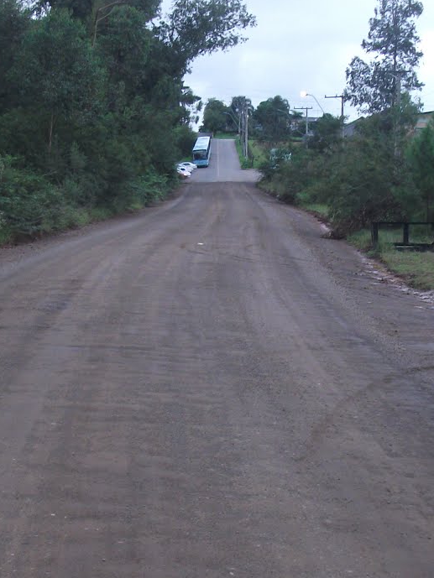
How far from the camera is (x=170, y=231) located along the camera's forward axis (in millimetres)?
28528

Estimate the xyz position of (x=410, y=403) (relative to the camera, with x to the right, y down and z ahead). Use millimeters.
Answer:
(1794, 1077, 9434)

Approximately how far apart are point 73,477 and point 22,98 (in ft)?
109

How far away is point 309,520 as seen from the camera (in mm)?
6083

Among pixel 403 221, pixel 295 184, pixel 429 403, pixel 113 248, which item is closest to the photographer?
pixel 429 403

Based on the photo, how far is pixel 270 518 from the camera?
19.9 feet

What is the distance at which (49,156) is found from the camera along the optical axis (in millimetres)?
36299

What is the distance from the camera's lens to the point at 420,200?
32040mm

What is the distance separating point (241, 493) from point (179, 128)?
57316 millimetres

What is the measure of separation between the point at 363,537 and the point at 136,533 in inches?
53.3

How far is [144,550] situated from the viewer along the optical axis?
5437 millimetres

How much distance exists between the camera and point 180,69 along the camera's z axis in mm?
60349

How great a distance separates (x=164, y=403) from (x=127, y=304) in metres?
5.52

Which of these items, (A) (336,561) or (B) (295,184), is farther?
(B) (295,184)

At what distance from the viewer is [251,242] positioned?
25.6 m

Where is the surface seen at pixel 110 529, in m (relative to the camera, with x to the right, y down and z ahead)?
(-0.62, 1.40, 5.72)

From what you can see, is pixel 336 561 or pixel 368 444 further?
pixel 368 444

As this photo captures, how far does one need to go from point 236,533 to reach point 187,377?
406cm

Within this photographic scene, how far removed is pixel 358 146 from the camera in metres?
39.1

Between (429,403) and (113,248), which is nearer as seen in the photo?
(429,403)

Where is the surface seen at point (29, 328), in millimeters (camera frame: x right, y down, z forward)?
(-2250, 472, 12012)

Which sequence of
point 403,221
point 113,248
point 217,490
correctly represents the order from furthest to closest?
point 403,221, point 113,248, point 217,490

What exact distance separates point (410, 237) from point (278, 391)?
22.0 metres
